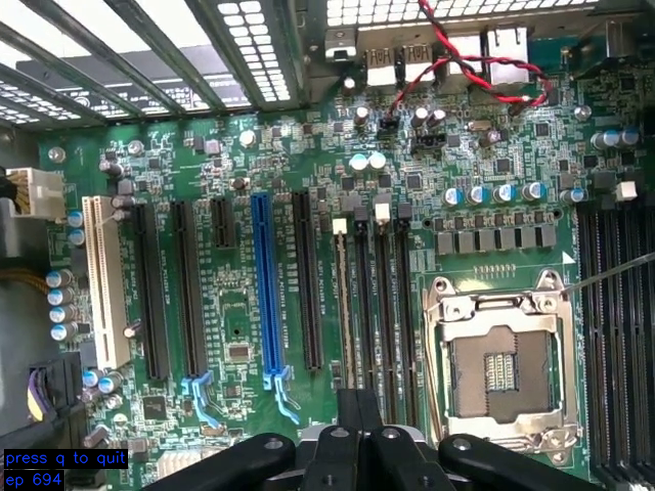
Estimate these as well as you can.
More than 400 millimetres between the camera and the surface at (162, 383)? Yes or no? no
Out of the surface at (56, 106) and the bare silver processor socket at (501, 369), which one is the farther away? the bare silver processor socket at (501, 369)
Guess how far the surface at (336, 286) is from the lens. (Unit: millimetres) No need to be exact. 209 millimetres
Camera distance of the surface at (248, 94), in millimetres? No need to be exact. 184 millimetres
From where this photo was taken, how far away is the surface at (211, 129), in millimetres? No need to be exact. 208 millimetres
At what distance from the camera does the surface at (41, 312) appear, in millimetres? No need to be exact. 207 millimetres
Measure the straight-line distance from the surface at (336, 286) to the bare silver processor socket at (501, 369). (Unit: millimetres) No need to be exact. 97 millimetres
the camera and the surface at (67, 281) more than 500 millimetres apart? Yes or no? no
